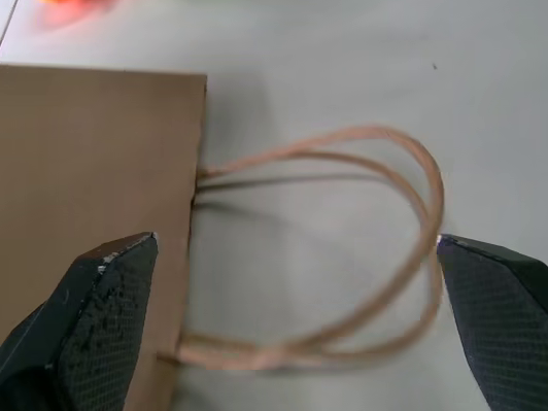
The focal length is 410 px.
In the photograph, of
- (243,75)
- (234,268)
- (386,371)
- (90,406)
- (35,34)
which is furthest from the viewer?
(35,34)

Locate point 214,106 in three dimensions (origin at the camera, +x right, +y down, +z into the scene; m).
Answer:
(-0.030, -0.050, 0.206)

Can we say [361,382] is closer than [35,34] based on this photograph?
Yes

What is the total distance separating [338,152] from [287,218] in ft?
0.117

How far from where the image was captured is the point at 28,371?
0.173 feet

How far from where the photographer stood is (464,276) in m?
0.090

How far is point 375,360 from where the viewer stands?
123 mm

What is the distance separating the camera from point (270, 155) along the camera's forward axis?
0.591 feet

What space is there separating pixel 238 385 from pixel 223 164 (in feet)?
0.313

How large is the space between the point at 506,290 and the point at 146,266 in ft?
0.242

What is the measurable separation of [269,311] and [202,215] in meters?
0.053

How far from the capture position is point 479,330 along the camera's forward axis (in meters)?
0.082

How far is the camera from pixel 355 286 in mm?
140

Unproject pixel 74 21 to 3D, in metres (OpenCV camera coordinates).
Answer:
(-0.150, -0.140, 0.302)

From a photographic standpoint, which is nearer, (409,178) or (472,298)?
(472,298)

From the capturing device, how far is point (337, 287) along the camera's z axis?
0.466ft

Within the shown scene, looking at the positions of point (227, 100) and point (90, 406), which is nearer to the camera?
point (90, 406)

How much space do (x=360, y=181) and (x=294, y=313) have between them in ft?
0.191

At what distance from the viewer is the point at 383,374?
4.67 inches

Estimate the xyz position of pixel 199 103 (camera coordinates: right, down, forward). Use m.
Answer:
(-0.036, -0.049, 0.196)

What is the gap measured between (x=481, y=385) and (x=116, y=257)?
0.252 ft

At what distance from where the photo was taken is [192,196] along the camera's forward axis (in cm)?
16.6

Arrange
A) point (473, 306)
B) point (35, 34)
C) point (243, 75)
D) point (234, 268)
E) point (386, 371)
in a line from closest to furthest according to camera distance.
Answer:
point (473, 306) < point (386, 371) < point (234, 268) < point (243, 75) < point (35, 34)
